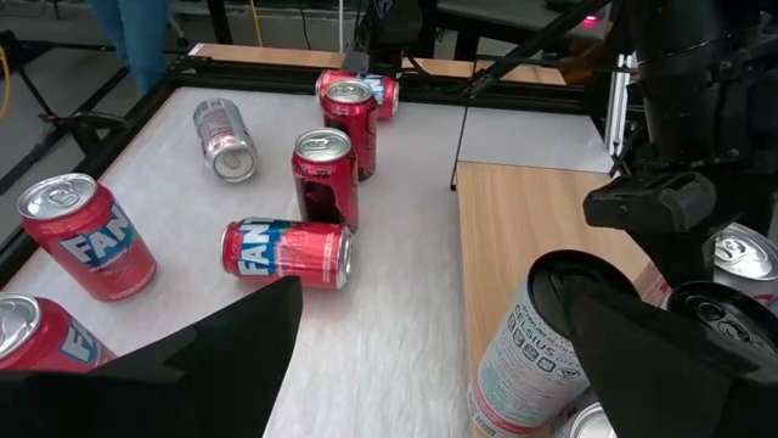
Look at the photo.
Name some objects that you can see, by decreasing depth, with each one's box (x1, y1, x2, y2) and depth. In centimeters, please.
1. silver soda can: [193, 97, 258, 182], 47.7 cm
2. red soda can: [322, 79, 377, 181], 44.3 cm
3. red soda can: [221, 218, 353, 290], 37.2 cm
4. red soda can: [292, 129, 359, 232], 36.9 cm
5. red soda can: [17, 174, 157, 302], 31.4 cm
6. red soda can: [0, 293, 115, 372], 24.3 cm
7. silver soda can: [467, 251, 637, 437], 20.2 cm
8. black top can: [528, 249, 639, 339], 19.5 cm

